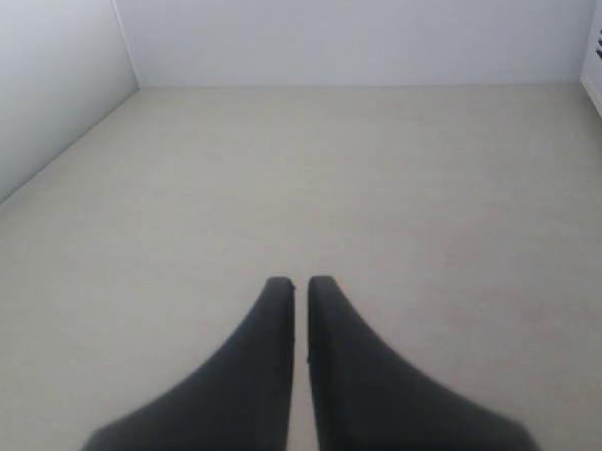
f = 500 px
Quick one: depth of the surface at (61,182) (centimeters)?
56.6

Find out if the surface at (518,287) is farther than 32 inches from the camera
No.

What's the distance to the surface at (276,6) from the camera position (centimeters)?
64.7

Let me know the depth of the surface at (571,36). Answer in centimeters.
58.2

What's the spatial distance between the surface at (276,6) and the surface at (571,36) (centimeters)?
36.3

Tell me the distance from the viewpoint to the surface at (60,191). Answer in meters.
0.549

